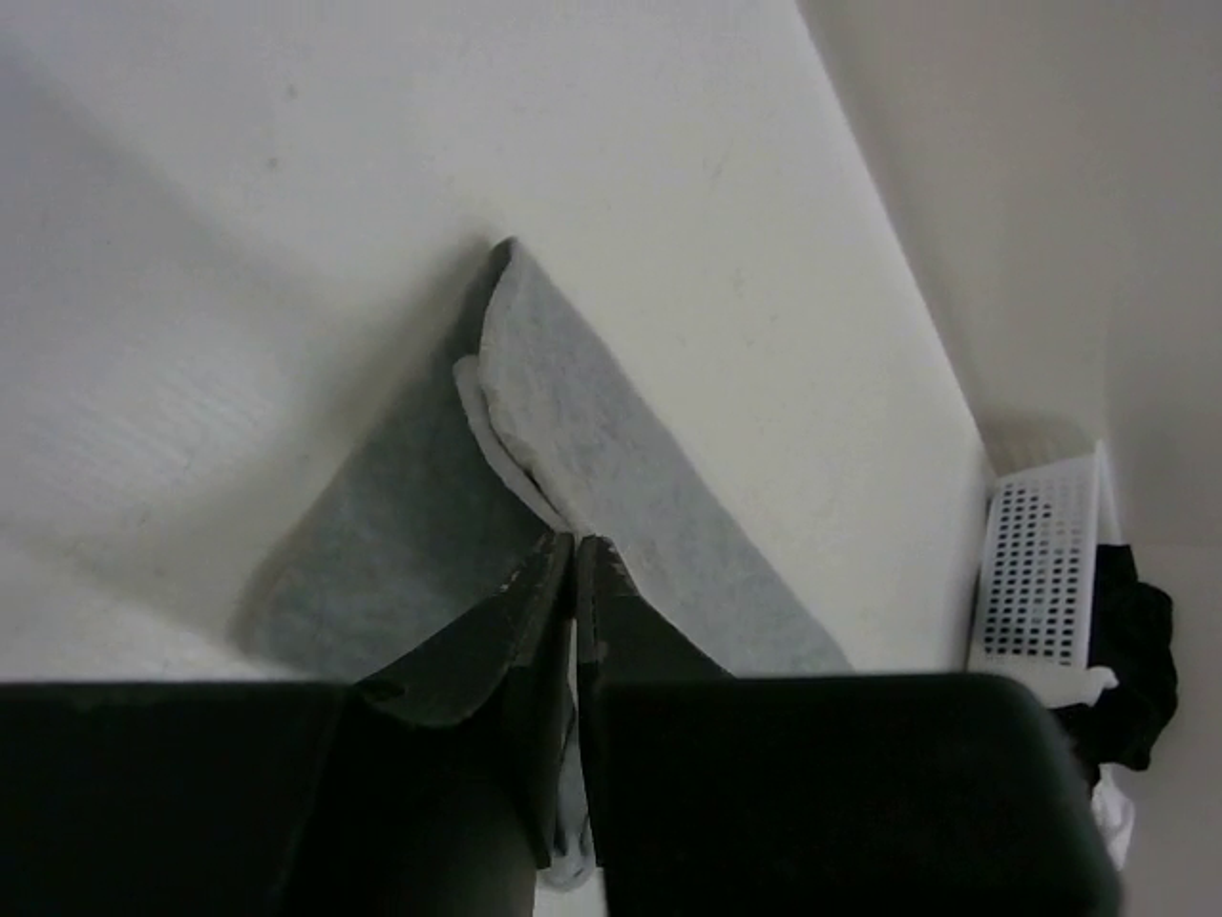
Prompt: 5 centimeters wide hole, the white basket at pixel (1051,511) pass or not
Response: no

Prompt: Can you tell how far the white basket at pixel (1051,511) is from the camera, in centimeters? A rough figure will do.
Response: approximately 75 centimeters

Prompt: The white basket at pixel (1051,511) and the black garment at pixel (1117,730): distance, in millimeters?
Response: approximately 210 millimeters

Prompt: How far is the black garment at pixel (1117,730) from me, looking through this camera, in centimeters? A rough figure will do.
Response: approximately 67 centimeters

